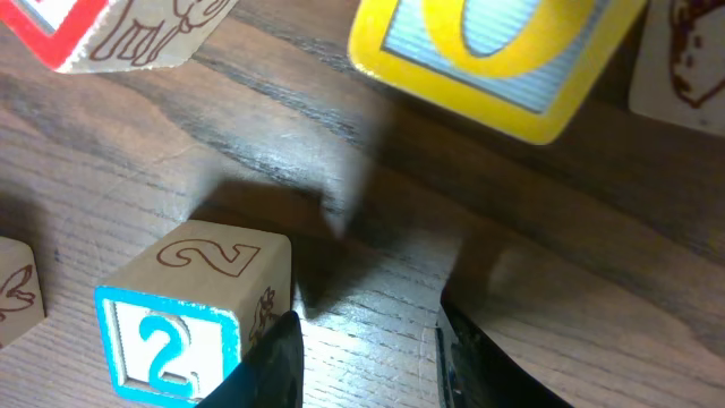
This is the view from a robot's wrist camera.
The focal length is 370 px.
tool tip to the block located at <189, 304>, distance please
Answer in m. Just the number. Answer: 0.043
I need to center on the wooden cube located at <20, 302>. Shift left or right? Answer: left
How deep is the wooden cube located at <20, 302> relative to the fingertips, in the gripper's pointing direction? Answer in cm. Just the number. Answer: 1.3
